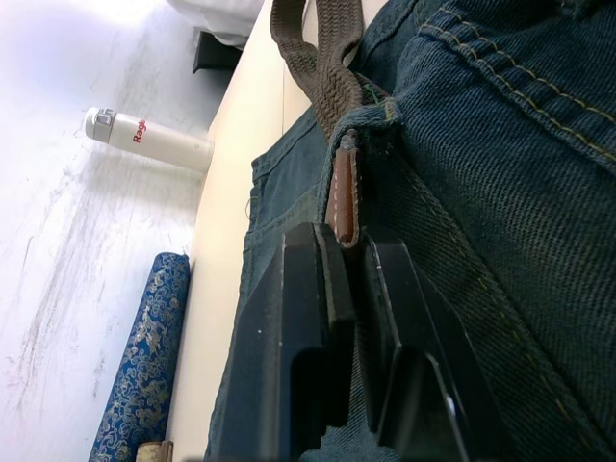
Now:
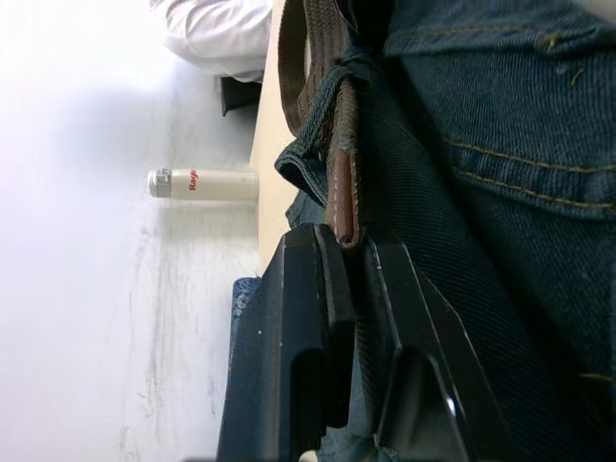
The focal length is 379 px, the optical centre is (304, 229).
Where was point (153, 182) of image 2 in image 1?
[92, 120]
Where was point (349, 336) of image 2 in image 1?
on the gripper
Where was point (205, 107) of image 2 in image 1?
[175, 58]
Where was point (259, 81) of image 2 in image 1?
[240, 47]
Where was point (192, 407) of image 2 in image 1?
[71, 384]
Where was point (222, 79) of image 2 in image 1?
[202, 34]
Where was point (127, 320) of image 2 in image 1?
[18, 268]
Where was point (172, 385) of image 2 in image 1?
[54, 354]
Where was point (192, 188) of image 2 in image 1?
[136, 139]
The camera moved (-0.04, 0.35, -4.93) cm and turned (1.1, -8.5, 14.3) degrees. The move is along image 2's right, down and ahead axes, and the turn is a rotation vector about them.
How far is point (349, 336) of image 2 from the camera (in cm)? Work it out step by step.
In image 1: it moves with the camera, so can't triangulate
Estimated depth ≈ 6.5 cm
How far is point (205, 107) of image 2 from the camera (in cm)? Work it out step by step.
In image 1: (175, 58)
Lens distortion: small
With the camera's turn undone = (175, 58) rotated by (-1.1, 8.5, -14.3) degrees = (201, 102)
Parallax in y = 102 − 107 = -5 px, too small to triangulate
Estimated depth ≈ 96.2 cm
